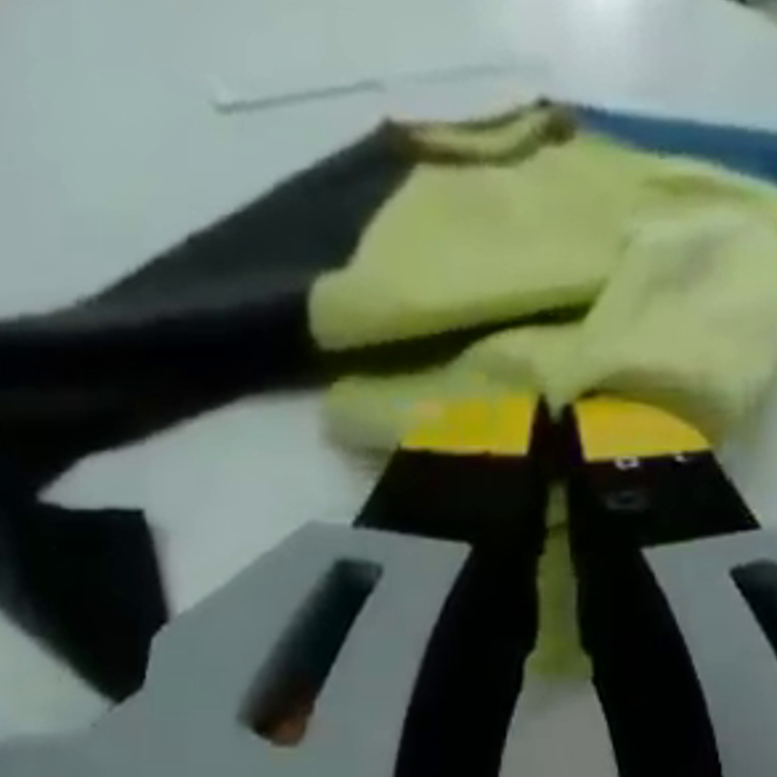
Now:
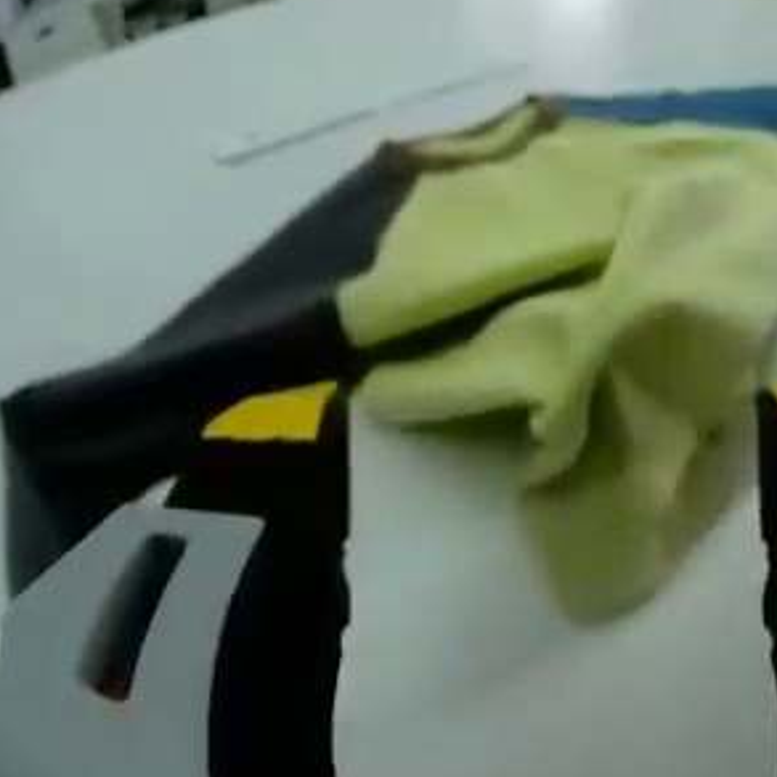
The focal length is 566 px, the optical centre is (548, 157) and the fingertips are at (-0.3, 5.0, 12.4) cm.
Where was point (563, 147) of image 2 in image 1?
[570, 162]
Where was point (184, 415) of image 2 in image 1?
[127, 387]
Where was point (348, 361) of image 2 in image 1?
[311, 366]
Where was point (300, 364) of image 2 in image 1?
[261, 359]
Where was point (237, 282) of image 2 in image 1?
[207, 248]
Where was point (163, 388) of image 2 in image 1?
[111, 354]
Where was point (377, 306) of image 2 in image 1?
[350, 308]
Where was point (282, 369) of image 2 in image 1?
[241, 361]
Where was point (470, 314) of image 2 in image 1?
[447, 336]
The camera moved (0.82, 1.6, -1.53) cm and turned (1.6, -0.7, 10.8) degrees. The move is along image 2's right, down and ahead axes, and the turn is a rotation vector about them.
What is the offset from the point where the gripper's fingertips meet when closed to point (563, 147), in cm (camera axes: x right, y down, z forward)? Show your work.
Match in image 1: (570, 162)
Lens distortion: small
Without the rotation = (570, 162) rotated by (-1.6, 0.7, -10.8) degrees = (579, 173)
Disparity in y = 173 − 147 = 26 px
Pixels from centre = 173 − 157 = 16 px
Depth = (focal length × move down − pixels from centre × move ahead) / disparity = (566 × 1.6 − 16 × (-1.53)) / 26 = (905.6 − (-24.48)) / 26 = 930.08 / 26 = 35.8 cm
Right of the camera = (x − centre x) × depth / focal length = (563 − 548) × 35.8 / 566 = 0.9 cm
Down from the camera = (y − centre y) × depth / focal length = (147 − 157) × 35.8 / 566 = -0.6 cm
Offset = (right, down, depth) − fingertips = (0.9, -0.6, 35.8) − (-0.3, 5.0, 12.4) = (1.2, -5.6, 23.4) cm
If I closed now, would that point be between the fingertips? no
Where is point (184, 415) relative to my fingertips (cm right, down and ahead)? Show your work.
Match in image 1: (127, 387)
Lens distortion: too large to triangulate
Depth ≈ 16.9 cm
Right of the camera ≈ -14.2 cm
Down from the camera ≈ 10.0 cm
Offset = (right, down, depth) − fingertips = (-14.2, 10.0, 16.9) − (-0.3, 5.0, 12.4) = (-13.9, 5.0, 4.5) cm
If I closed now, would that point be between the fingertips? no
